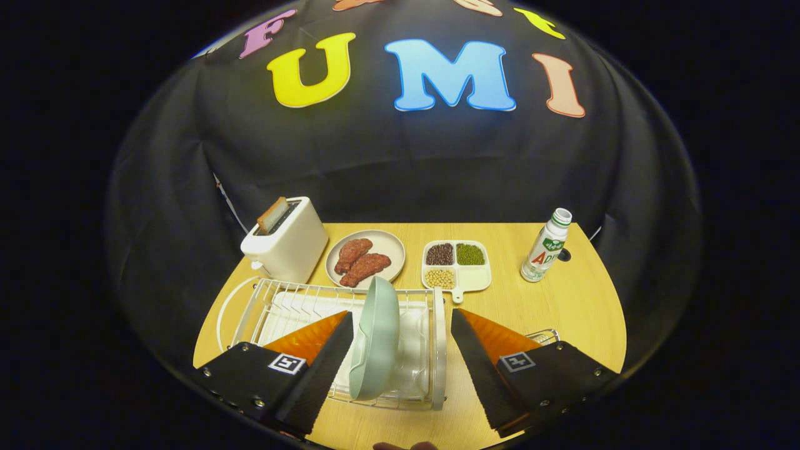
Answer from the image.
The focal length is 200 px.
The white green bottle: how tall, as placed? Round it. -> 20 cm
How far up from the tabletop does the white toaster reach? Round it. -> 17 cm
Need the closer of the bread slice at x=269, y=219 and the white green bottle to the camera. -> The white green bottle
